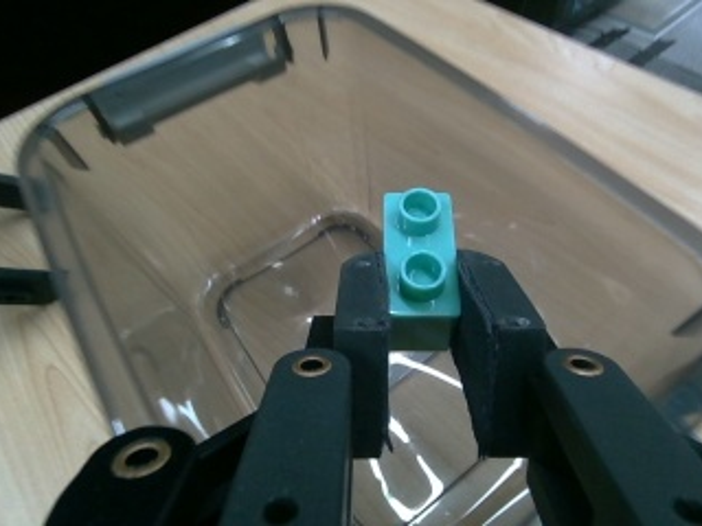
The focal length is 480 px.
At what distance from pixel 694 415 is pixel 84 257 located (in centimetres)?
18.2

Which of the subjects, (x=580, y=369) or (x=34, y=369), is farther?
(x=34, y=369)

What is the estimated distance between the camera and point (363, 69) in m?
0.241

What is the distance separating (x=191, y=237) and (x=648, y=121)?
335 millimetres

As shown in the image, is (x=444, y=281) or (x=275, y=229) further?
(x=275, y=229)

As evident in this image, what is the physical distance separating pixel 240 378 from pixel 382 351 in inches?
8.05

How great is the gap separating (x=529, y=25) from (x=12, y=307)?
1.541ft

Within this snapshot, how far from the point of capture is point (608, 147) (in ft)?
1.092

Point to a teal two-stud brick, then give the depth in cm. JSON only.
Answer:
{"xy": [420, 268], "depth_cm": 10.1}

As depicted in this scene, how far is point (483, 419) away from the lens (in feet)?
0.257

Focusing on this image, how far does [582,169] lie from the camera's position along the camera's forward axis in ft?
0.513

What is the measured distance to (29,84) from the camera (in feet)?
1.806

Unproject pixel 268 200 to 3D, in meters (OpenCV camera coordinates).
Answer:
(-0.052, -0.040, 0.306)

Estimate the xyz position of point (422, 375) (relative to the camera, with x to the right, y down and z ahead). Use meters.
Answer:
(0.038, 0.060, 0.252)

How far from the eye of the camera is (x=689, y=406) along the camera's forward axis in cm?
11.1

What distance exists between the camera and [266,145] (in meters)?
0.276

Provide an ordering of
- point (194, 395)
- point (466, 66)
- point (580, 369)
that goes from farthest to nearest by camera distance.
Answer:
point (466, 66), point (194, 395), point (580, 369)

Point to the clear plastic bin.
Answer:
(619,198)

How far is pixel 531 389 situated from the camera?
0.243 ft
